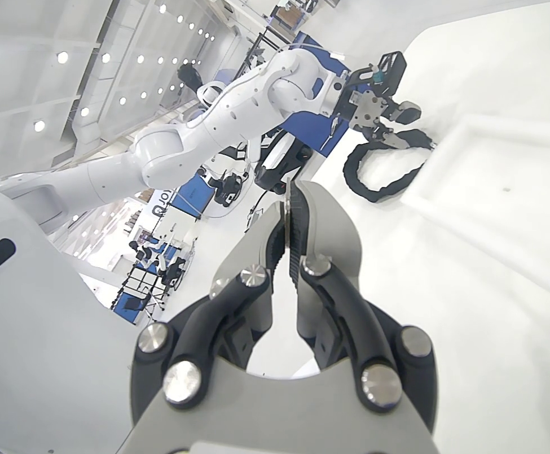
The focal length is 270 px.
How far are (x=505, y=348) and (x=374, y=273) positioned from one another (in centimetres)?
20.1

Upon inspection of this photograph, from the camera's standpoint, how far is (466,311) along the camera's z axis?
1.011ft

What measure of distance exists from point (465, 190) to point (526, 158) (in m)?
0.076

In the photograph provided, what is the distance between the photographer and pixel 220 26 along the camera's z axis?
18.020 ft

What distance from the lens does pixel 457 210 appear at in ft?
1.180

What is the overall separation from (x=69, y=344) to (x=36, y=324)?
0.050 m

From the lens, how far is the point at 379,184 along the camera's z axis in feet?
1.788

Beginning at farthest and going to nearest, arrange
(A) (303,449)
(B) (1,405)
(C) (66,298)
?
(C) (66,298)
(B) (1,405)
(A) (303,449)

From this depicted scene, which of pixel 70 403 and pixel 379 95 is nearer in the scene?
pixel 70 403

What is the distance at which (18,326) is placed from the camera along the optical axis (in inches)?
12.39

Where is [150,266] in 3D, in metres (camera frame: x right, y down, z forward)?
(-1.973, 0.634, 4.286)

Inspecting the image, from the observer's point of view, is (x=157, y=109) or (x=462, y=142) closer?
(x=462, y=142)

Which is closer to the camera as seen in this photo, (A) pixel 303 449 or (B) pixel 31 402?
(A) pixel 303 449

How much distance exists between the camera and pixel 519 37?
394 millimetres

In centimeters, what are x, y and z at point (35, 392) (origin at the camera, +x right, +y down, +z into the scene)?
(-28.3, 19.8, 30.8)

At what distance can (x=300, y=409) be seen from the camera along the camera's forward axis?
5.7 centimetres

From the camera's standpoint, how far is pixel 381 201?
1.696ft

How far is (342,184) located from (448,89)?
0.951 ft

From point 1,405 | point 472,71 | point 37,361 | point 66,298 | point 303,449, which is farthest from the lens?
point 472,71

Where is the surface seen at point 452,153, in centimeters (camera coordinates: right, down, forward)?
(26.3, -10.7, 38.8)

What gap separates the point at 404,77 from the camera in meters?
0.652

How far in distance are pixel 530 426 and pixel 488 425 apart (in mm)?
35

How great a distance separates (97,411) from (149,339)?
0.406 m
